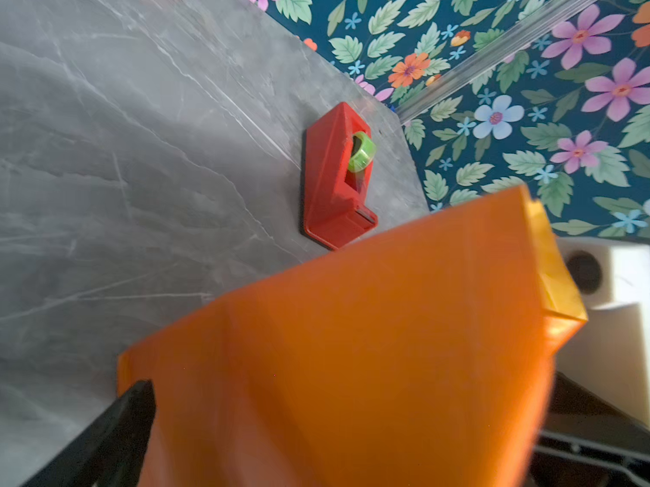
Operator: Looking at the wrist camera feed, what's the up/down separation between the red tape dispenser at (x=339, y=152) and the gripper's pointing line?
Robot: Roughly 1.4 cm up.
Operator: The red tape dispenser on the left side of the tool? Answer yes or no.
Robot: no
Operator: How much more forward travel do the fingers need to be level with the red tape dispenser?
Robot: Looks like 26.2 cm.
